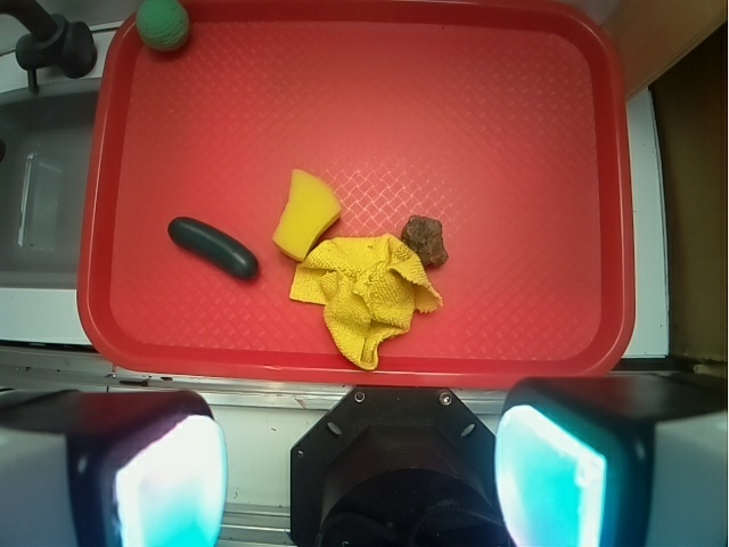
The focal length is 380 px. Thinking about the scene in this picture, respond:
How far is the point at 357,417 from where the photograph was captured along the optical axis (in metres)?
0.26

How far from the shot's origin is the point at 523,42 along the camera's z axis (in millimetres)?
302

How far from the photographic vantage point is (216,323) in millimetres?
294

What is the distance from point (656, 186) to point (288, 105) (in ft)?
1.03

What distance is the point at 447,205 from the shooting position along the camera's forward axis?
29.4 cm

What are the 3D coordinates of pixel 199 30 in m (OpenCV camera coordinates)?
(-0.127, -0.215, 0.310)

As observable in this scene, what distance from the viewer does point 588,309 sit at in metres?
0.28

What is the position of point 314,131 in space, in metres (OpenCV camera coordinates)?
(-0.025, -0.119, 0.302)

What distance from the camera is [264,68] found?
307mm

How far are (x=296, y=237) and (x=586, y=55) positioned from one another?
28.9cm

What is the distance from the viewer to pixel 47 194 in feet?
1.04

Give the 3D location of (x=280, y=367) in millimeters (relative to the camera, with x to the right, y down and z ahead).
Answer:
(-48, 65, 275)

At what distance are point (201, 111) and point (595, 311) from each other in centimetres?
35.7

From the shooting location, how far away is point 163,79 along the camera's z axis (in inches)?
12.15

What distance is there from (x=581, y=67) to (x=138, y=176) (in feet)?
1.26

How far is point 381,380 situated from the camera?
0.27 m

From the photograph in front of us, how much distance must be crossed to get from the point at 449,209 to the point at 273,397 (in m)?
0.20

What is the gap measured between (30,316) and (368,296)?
300mm
